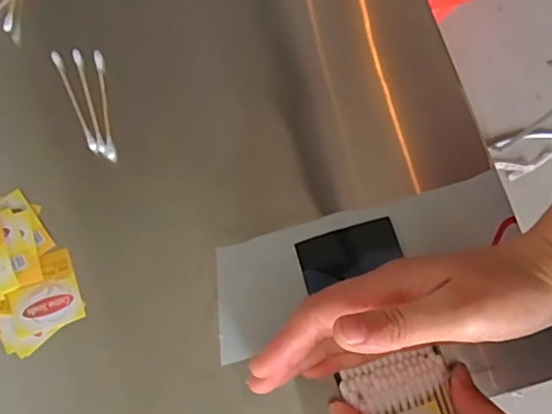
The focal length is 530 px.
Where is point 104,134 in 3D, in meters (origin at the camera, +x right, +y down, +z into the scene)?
(-0.106, -0.045, 0.330)

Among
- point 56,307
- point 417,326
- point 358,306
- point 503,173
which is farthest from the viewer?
point 503,173

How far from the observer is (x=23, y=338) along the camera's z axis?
0.30m

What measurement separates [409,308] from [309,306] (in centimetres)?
5.0

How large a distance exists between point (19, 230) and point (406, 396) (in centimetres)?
24.0

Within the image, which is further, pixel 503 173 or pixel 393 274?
pixel 503 173

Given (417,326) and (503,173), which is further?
(503,173)

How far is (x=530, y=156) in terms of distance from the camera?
2.734 feet

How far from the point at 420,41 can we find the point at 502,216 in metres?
0.13

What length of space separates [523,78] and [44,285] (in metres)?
0.82

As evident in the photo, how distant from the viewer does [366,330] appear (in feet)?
0.77

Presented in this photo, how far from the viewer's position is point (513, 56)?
2.890 ft

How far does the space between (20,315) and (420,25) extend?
313mm

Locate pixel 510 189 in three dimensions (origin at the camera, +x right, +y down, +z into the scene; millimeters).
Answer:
(362, -26, 825)

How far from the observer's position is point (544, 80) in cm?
87.6

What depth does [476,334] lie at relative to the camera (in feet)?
0.77

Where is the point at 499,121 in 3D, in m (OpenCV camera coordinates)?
(0.358, -0.137, 0.855)

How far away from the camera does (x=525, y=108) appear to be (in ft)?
2.84

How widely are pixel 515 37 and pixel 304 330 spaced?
0.80 metres

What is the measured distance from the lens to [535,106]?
86.7 cm

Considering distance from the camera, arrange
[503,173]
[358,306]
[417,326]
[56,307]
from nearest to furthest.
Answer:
1. [417,326]
2. [358,306]
3. [56,307]
4. [503,173]

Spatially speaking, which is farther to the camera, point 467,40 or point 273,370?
point 467,40

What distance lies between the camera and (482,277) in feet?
0.78
